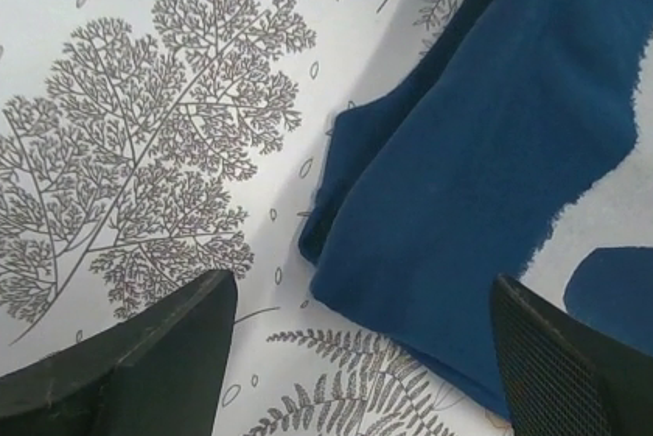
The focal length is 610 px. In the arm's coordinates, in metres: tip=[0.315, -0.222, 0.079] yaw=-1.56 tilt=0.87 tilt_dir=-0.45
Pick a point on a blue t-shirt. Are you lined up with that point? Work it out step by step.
Blue t-shirt: at (625, 144)
Going straight down, the gripper lands at: (270, 244)
Gap right in the image ≈ 0.125 m
Gap up in the image ≈ 0.034 m
Image right, in the arm's axes = (cos(yaw), sin(yaw)) = (cos(-1.56), sin(-1.56)) = (0.011, -1.000)
Image up, in the arm's axes = (-sin(yaw), cos(yaw)) = (1.000, 0.011)
Move = gap right × image right + gap up × image up = 0.125 × (0.011, -1.000) + 0.034 × (1.000, 0.011) = (0.035, -0.125) m
Goal = tip + move = (0.315, -0.222) + (0.035, -0.125) = (0.350, -0.347) m
Distance to move = √(0.035² + (-0.125)²) = 0.130 m
Lined up (within 0.02 m)? 0.130 ≥ 0.02, so no
